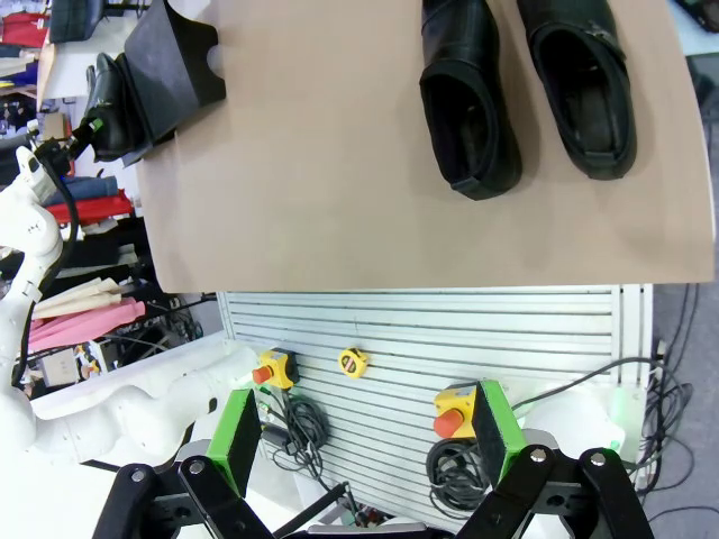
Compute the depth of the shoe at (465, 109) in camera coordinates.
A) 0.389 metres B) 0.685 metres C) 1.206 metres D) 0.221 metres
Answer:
A
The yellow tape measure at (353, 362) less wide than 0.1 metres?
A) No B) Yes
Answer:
B
